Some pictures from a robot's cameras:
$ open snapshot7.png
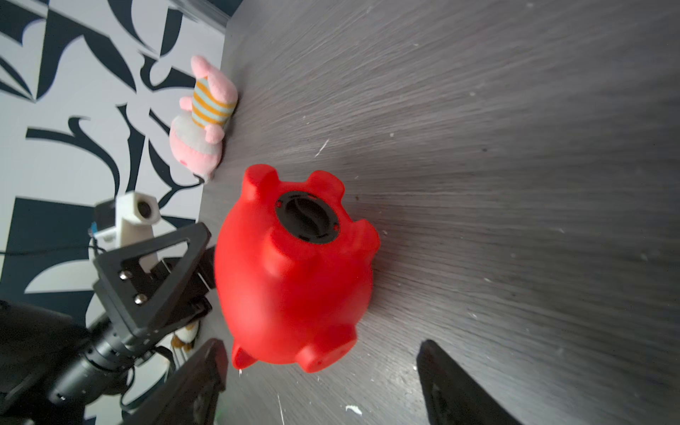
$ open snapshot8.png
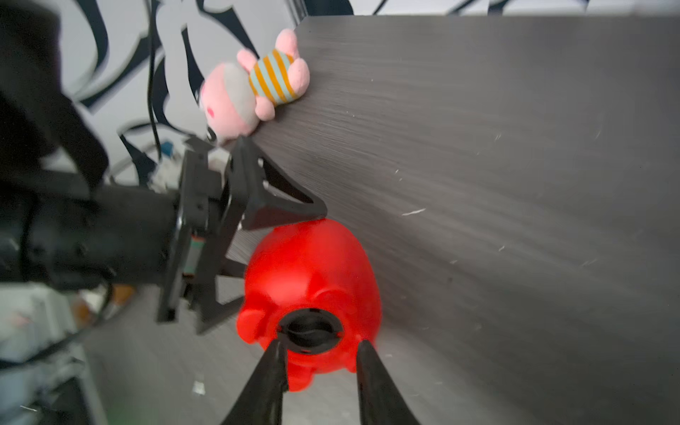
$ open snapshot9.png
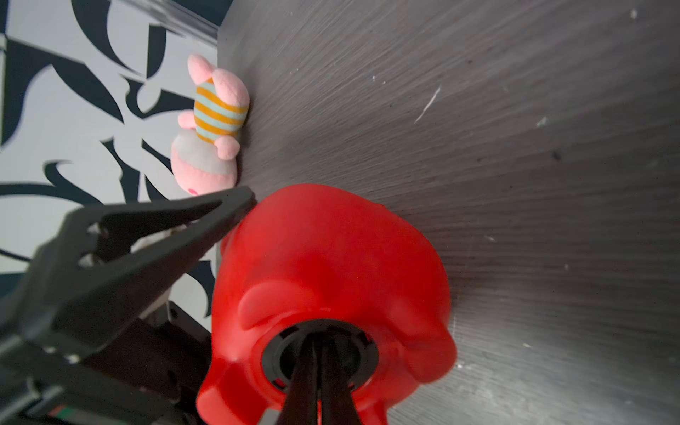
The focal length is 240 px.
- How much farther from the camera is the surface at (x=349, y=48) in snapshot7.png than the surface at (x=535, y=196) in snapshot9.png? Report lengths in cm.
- 12.7 centimetres
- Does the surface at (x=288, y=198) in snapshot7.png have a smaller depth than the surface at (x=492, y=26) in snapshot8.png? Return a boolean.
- true
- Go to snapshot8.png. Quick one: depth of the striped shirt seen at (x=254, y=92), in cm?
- 37.5 centimetres
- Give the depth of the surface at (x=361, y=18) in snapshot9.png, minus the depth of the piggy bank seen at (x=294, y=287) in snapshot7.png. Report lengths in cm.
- 8.9 centimetres
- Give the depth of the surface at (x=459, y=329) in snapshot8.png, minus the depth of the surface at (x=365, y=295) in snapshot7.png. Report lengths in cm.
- 6.1 centimetres
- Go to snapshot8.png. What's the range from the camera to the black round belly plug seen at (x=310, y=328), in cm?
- 14.1 centimetres
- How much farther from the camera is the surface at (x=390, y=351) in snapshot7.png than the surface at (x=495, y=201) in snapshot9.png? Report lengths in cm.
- 4.0 centimetres
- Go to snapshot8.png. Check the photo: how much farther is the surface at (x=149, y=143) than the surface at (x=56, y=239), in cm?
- 35.5 centimetres
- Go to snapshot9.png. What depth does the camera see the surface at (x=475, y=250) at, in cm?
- 13.2 centimetres
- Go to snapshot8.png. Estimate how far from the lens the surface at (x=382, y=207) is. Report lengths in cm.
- 27.3 centimetres
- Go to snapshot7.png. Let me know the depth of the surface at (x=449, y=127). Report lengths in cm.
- 15.4 centimetres
